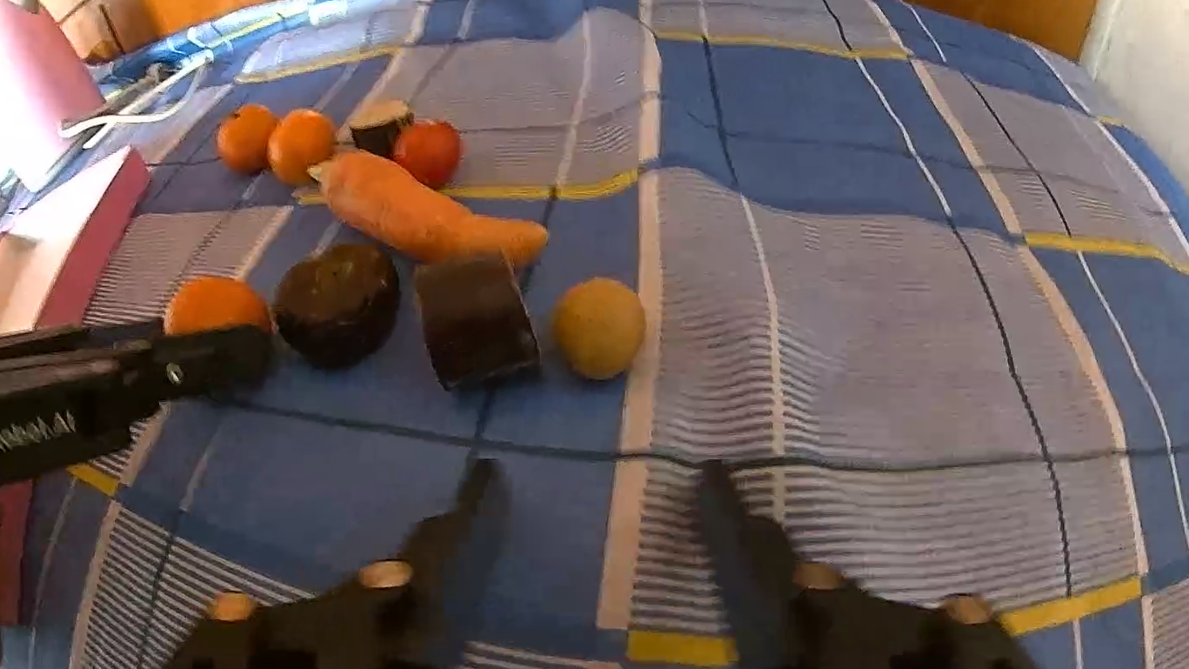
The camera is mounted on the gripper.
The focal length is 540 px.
Imagine wiping the image blank with a sideways stroke beginning at the right border. Does the carrot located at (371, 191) vanish ahead of the centre point?

no

To drag the small yellow fruit located at (598, 317) away from the orange located at (303, 140), should I pull it rightward in the picture?

yes

In a left-right mirrored copy of this photo, which side shows the orange located at (303, 140), left or right?

right

Swinging the camera to the right, is the carrot lost from view later or earlier than the middle of the current shot?

earlier

Between the blue checked cloth located at (970, 344) and the image centre, which has the larger pixel x-coordinate, the object or the centre?

the object

